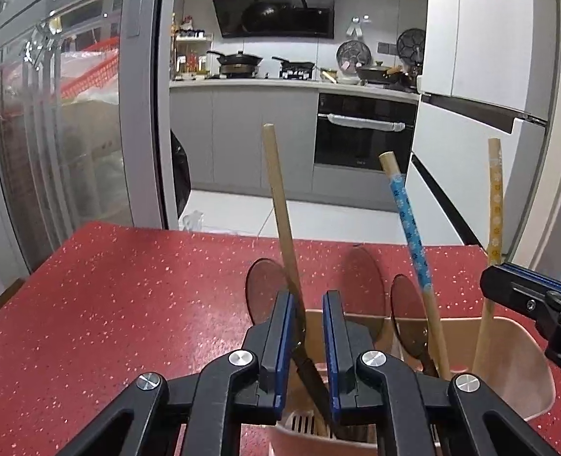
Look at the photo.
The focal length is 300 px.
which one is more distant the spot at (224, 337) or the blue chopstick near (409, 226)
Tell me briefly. The spot at (224, 337) is more distant.
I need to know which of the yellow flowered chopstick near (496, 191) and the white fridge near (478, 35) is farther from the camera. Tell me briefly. The more distant is the white fridge.
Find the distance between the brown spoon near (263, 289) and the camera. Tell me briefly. It's roughly 131 mm from the lens.
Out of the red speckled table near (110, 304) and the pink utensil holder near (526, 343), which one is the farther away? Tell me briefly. The red speckled table sits farther back.
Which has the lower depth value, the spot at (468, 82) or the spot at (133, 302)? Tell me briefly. The spot at (133, 302), I think.
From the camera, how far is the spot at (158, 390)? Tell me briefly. I'd say 64 mm.
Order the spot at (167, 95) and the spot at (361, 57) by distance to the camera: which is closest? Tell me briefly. The closer one is the spot at (167, 95).
